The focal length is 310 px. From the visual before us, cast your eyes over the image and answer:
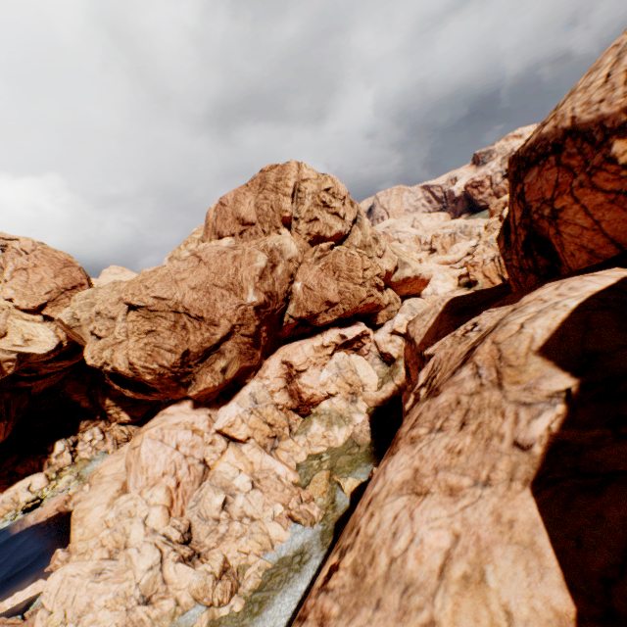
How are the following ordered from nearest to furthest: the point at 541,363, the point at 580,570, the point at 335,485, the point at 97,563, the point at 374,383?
1. the point at 580,570
2. the point at 541,363
3. the point at 97,563
4. the point at 335,485
5. the point at 374,383

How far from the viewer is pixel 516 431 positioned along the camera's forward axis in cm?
552

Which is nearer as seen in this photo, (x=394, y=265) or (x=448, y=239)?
(x=394, y=265)

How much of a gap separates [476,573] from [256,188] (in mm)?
47497

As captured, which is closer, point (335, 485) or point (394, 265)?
point (335, 485)

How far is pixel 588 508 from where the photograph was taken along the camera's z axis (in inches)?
157

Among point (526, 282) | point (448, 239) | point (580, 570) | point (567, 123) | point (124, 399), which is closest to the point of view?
point (580, 570)

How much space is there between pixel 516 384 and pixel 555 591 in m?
3.48

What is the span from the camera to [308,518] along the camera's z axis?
1029 inches

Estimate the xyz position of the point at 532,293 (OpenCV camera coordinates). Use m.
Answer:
(6.65, -0.61, 9.52)

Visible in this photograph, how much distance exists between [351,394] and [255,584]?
22.4 m

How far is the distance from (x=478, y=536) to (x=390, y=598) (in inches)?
65.7

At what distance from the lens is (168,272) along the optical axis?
34031 millimetres

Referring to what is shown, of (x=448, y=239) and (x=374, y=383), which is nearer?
(x=374, y=383)

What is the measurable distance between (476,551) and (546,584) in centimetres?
88

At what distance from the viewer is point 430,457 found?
21.9 ft

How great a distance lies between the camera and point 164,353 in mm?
31109

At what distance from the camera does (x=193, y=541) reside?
26.5 m

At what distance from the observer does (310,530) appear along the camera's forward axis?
82.7ft

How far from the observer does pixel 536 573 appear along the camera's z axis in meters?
3.83

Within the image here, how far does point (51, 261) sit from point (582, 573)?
66937mm

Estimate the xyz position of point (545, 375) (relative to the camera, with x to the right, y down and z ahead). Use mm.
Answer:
(4351, 1168, 5887)

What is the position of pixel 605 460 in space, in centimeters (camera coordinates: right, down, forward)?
(392, 197, 420)
